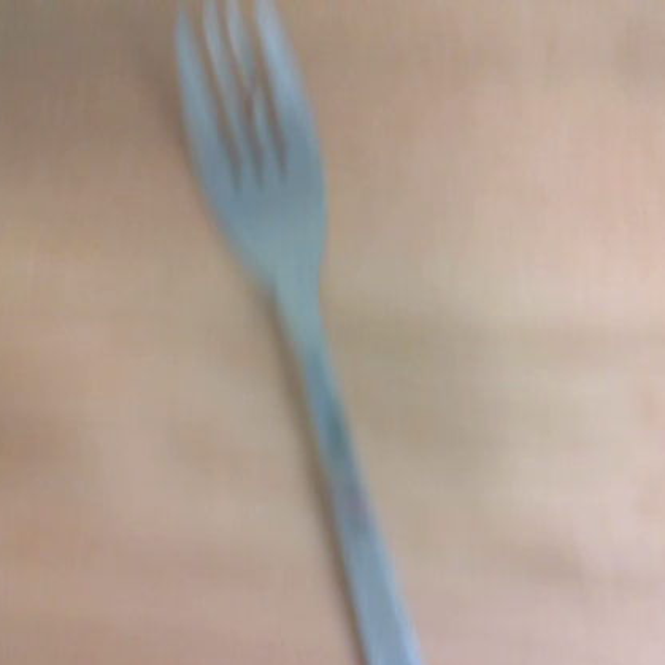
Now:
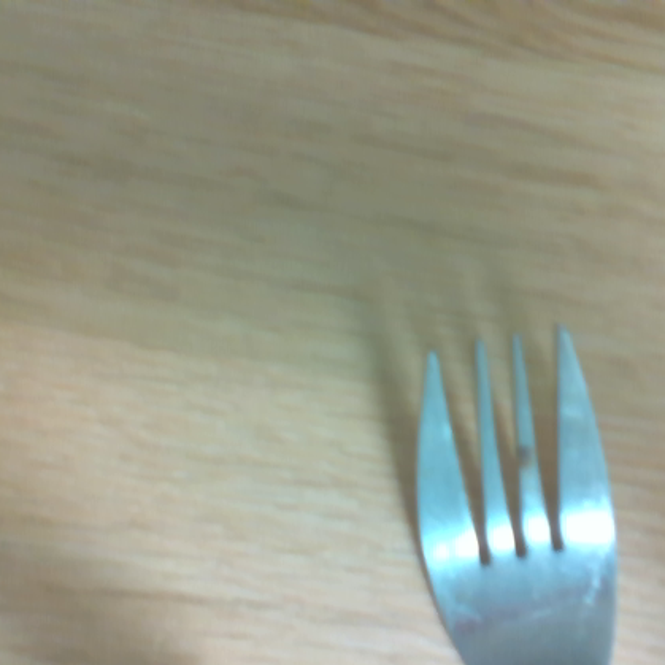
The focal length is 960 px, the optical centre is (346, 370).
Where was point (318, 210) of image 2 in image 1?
out of view
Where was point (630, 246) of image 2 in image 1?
out of view
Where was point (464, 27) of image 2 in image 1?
out of view
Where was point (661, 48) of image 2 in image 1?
out of view
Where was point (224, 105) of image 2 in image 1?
out of view
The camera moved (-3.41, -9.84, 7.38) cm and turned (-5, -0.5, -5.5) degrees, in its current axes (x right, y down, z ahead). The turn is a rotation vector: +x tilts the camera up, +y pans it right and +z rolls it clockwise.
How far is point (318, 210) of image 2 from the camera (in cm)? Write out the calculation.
In image 1: out of view, so can't triangulate
Estimated depth ~ 14.4 cm
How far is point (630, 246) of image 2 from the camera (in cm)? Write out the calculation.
In image 1: out of view, so can't triangulate
Estimated depth ~ 14.4 cm
